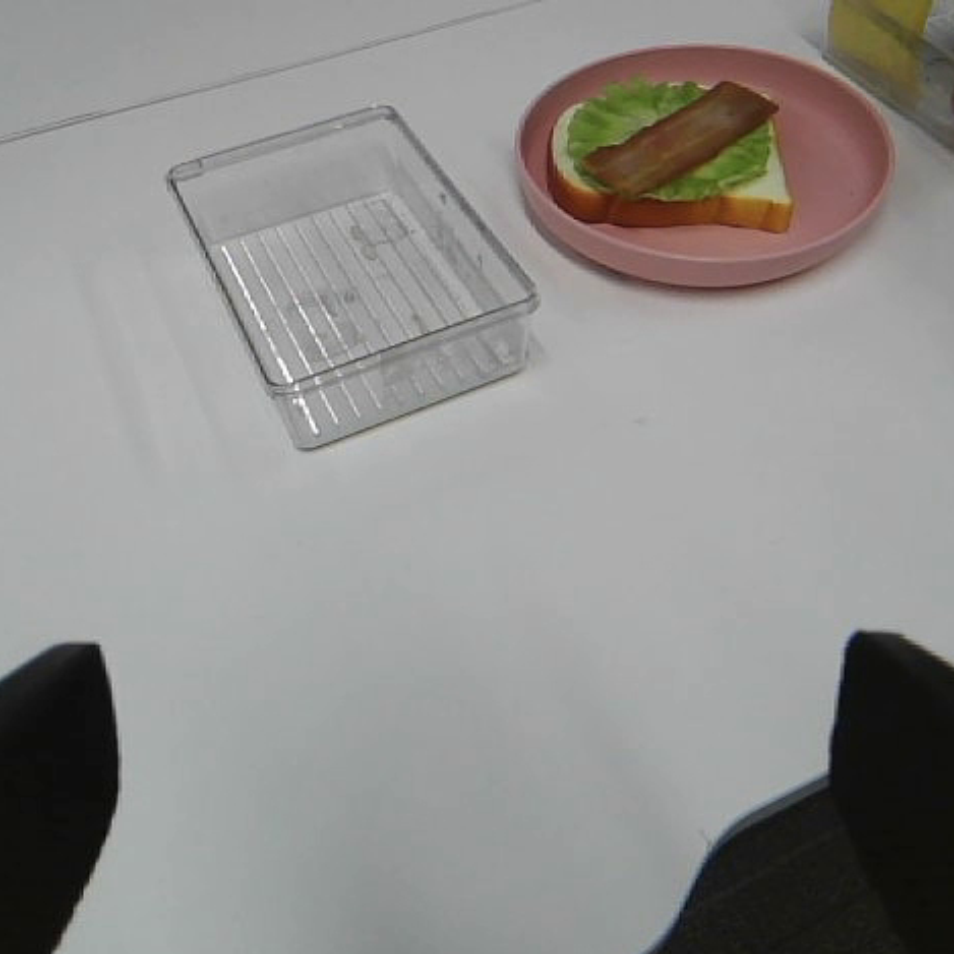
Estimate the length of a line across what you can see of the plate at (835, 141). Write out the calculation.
Real size ≈ 20.5 cm
Edge pixels: (519, 165), (893, 165)
Size in the image = 893 − 519 = 374 px
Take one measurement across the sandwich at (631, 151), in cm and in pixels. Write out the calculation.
Real size ≈ 12.8 cm
Edge pixels: (550, 149), (780, 156)
Size in the image = √((780 − 550)² + (156 − 149)²) = 230 px
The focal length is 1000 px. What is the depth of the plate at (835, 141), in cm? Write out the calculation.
Depth = focal length × real size ÷ size in the image = 1000 × 20.5 ÷ 374 = 54.8 cm
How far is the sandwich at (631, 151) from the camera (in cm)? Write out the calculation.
Depth = focal length × real size ÷ size in the image = 1000 × 12.8 ÷ 230 = 55.7 cm
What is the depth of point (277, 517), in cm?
44.8
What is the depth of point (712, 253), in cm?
54.7
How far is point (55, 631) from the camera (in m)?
0.415
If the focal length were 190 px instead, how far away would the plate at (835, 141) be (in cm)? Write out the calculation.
Depth = focal length × real size ÷ size in the image = 190 × 20.5 ÷ 374 = 10.4 cm
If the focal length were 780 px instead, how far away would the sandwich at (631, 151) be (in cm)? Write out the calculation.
Depth = focal length × real size ÷ size in the image = 780 × 12.8 ÷ 230 = 43.4 cm
